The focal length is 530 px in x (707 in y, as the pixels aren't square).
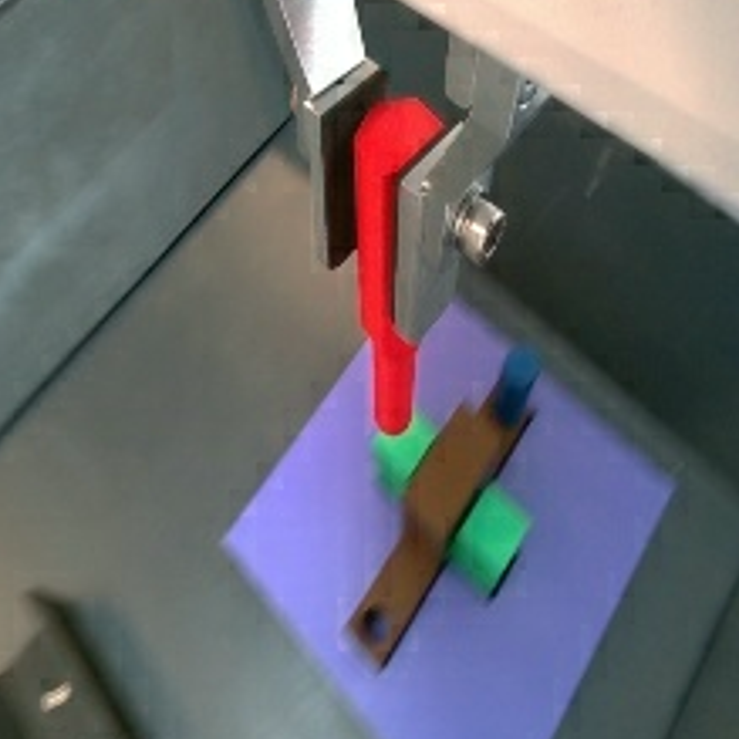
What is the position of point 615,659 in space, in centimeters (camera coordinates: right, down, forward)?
(18.4, 16.2, 39.2)

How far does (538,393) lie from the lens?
1.348 feet

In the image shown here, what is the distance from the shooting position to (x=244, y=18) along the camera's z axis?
1.854ft

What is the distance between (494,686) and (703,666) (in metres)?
0.167

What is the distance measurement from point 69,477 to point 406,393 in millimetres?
398

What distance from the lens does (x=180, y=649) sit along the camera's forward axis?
409mm

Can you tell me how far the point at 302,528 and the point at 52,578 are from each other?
0.752ft

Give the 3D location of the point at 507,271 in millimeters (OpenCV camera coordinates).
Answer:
(130, -69, 500)

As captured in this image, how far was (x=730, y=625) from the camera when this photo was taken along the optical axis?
38.8 centimetres

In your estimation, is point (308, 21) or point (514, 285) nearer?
point (308, 21)

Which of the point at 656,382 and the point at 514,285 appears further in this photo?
the point at 514,285

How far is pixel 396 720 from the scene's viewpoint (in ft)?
1.105

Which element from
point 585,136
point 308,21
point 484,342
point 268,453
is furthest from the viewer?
point 268,453

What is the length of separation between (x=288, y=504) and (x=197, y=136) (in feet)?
1.071

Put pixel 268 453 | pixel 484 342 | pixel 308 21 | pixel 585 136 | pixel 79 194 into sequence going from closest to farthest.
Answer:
pixel 308 21 < pixel 585 136 < pixel 484 342 < pixel 268 453 < pixel 79 194

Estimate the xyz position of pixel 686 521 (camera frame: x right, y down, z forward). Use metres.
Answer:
(0.255, 0.092, 0.425)

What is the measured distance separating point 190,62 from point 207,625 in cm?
41.7

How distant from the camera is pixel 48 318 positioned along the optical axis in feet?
1.611

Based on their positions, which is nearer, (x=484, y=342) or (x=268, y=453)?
(x=484, y=342)

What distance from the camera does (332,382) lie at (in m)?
0.483

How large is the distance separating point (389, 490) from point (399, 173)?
0.923 feet

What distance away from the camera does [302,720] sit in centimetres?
38.8

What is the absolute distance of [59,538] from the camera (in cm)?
44.5
